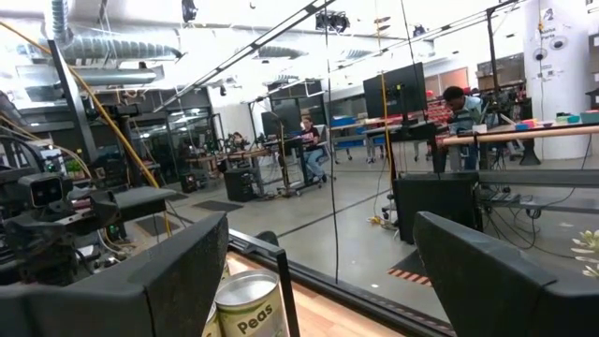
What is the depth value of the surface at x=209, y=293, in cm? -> 9 centimeters
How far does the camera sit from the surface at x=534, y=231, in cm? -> 217 centimeters
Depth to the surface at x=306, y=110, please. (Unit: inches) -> 194 inches
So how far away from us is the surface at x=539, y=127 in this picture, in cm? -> 207 centimeters
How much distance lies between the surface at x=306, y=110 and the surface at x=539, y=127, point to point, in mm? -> 3306 millimeters
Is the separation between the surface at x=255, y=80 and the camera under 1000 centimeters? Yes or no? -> yes
